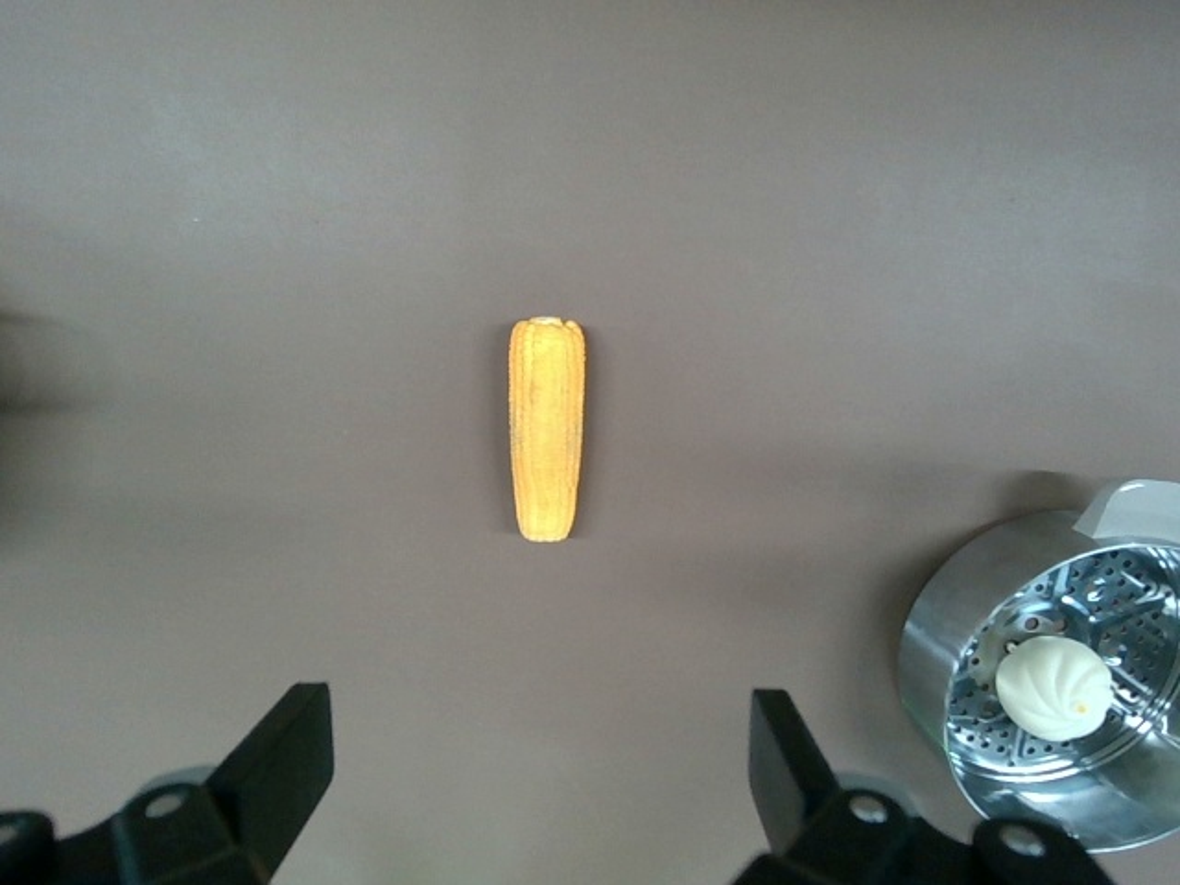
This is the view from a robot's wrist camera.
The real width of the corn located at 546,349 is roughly 48 millimeters.
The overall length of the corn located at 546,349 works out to 153 millimeters.
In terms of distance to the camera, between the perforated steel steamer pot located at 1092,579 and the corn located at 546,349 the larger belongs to the perforated steel steamer pot.
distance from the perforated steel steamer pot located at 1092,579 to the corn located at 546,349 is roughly 450 millimeters
